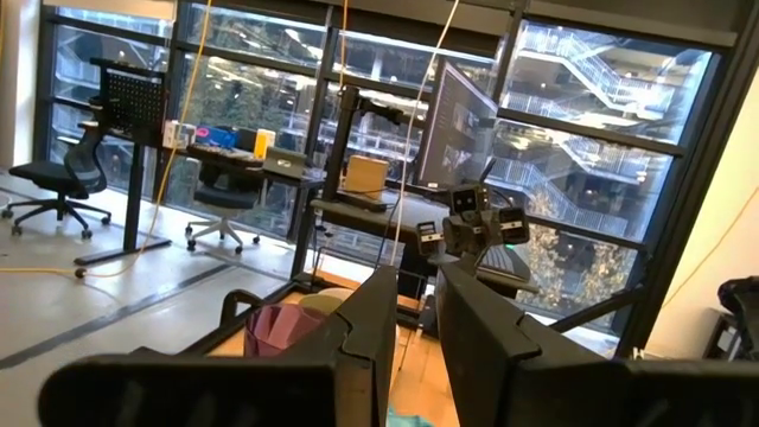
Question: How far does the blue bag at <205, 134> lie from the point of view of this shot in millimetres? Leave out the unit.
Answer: 2504

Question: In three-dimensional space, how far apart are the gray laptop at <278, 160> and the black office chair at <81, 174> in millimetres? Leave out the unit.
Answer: 1928

